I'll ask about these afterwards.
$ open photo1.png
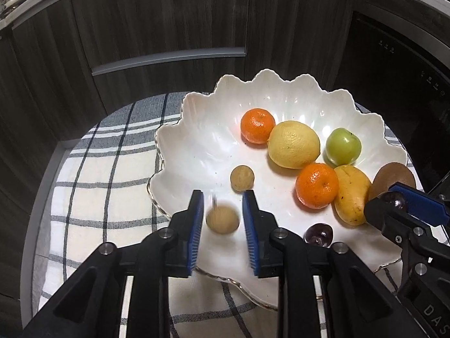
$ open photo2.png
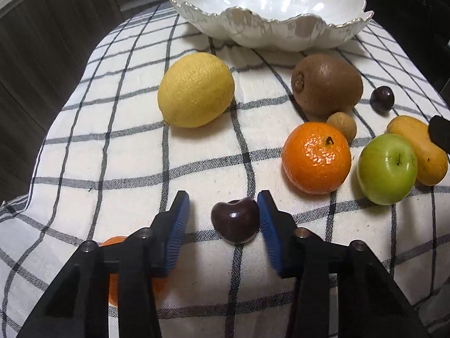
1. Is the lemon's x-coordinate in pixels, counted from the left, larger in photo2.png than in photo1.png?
no
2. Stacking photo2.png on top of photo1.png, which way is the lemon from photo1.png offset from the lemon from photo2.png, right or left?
right
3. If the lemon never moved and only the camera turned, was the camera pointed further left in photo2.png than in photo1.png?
no
